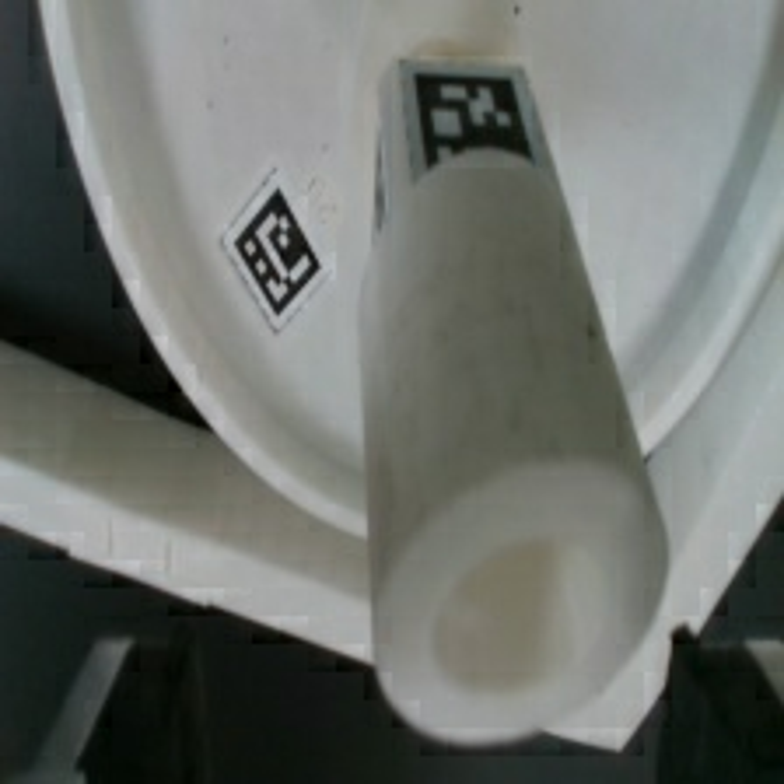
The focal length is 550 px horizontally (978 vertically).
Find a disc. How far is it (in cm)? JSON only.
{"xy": [194, 159], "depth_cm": 15.9}
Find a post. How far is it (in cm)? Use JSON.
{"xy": [509, 421], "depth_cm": 6.7}
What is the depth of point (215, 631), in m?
0.258
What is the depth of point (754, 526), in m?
0.173
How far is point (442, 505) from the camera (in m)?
0.067
